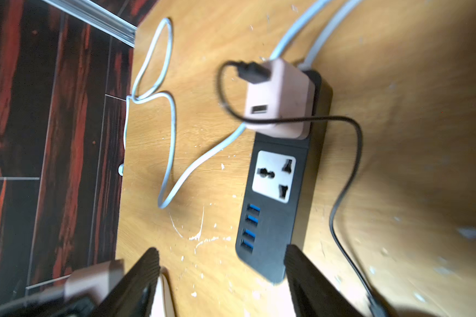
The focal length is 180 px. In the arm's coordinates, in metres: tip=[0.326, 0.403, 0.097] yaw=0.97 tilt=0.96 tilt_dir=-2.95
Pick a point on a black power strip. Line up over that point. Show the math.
Black power strip: pixel (272, 230)
Going straight down, the gripper lands at: (286, 233)
Gap right in the picture ≈ -0.011 m
Gap up in the picture ≈ 0.001 m
Picture right, in the arm's axes = (cos(yaw), sin(yaw)) = (cos(0.97), sin(0.97)) = (0.565, 0.825)
Picture up, in the arm's axes = (-sin(yaw), cos(yaw)) = (-0.825, 0.565)
Move = gap right × picture right + gap up × picture up = -0.011 × (0.565, 0.825) + 0.001 × (-0.825, 0.565) = (-0.007, -0.009) m
Target = tip + move = (0.326, 0.403) + (-0.007, -0.009) = (0.319, 0.394) m
Length of the move = √((-0.007)² + (-0.009)²) = 0.011 m
Lined up to begin with (within 0.02 m)? 0.011 < 0.02, so yes
